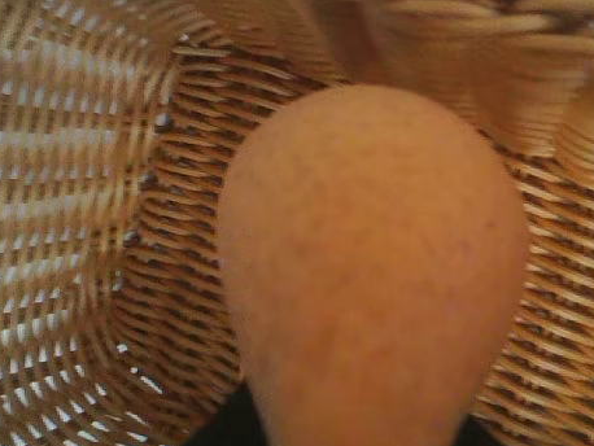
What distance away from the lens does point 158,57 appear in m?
0.212

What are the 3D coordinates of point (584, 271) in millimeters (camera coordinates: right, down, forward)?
(80, 14, 184)

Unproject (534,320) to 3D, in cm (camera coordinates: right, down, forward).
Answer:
(6.8, 2.8, 18.9)

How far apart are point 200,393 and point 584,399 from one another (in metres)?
0.122

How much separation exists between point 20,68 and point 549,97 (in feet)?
0.441

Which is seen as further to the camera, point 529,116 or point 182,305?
point 182,305

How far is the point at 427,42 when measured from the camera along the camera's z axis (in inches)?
5.24

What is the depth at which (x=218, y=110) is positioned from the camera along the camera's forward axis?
8.51 inches

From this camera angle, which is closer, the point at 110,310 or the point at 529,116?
the point at 529,116

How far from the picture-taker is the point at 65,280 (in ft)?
0.740

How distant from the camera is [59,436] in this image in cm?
22.0

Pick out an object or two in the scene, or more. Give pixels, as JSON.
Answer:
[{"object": "orange", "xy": [374, 284]}]

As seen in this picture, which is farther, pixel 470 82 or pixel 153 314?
pixel 153 314

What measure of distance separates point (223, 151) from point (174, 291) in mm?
51

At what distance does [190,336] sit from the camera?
0.759 ft

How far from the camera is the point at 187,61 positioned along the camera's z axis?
0.216 metres

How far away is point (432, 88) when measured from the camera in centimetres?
16.6

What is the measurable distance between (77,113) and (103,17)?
3.1 cm
